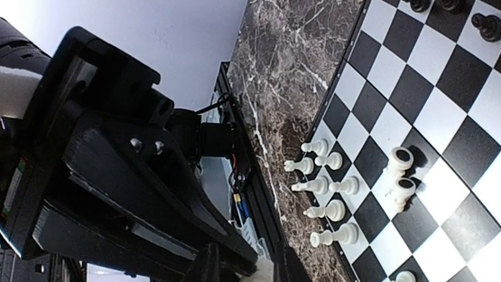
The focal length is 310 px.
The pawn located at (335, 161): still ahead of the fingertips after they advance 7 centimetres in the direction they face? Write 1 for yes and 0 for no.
1
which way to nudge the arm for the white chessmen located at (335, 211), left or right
Right.
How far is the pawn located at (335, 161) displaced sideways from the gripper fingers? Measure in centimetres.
Right: 7.9 centimetres.
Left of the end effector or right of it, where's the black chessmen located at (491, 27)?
Right.
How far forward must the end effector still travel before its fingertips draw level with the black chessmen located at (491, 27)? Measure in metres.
Approximately 0.072 metres.
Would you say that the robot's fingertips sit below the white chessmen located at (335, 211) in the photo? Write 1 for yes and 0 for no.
1.
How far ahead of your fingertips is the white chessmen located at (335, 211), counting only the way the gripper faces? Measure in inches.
Approximately 4.9 inches.
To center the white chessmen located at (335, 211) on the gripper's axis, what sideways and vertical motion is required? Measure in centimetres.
Right: 7.7 centimetres / down: 10.5 centimetres.
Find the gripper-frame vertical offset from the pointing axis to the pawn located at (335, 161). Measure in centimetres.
Down: 7.3 centimetres.
